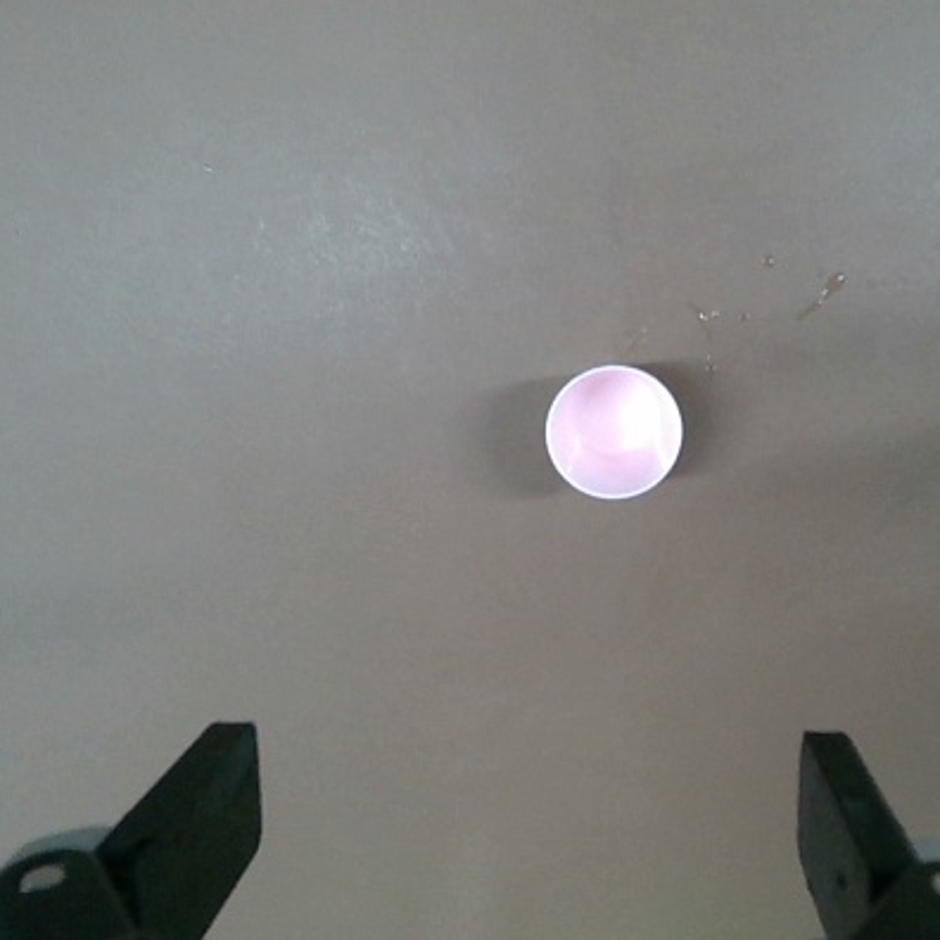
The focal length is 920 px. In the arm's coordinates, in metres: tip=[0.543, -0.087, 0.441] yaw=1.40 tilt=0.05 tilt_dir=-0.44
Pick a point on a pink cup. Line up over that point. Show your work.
Pink cup: pixel (615, 423)
Where the gripper would land: (582, 440)
Offset right in the image ~ 0.022 m
Offset up in the image ~ 0.010 m
Image right, in the arm's axes = (cos(yaw), sin(yaw)) = (cos(1.40), sin(1.40)) = (0.170, 0.985)
Image up, in the arm's axes = (-sin(yaw), cos(yaw)) = (-0.985, 0.170)
Move = offset right * image right + offset up * image up = 0.022 * (0.170, 0.985) + 0.010 * (-0.985, 0.170) = (-0.006, 0.023) m
Target = tip + move = (0.543, -0.087) + (-0.006, 0.023) = (0.537, -0.064) m
Length of the move = sqrt((-0.006)**2 + 0.023**2) = 0.024 m
Lined up to begin with (within 0.02 m)? 0.024 >= 0.02, so no
